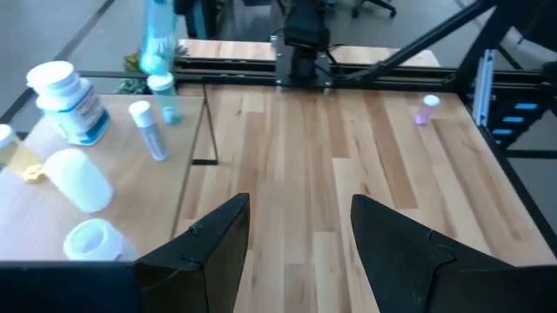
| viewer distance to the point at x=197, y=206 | 45 cm |
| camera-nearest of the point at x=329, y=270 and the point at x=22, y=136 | The point at x=329, y=270 |
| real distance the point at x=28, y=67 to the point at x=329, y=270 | 267 cm |
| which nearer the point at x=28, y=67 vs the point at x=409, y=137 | The point at x=409, y=137 |
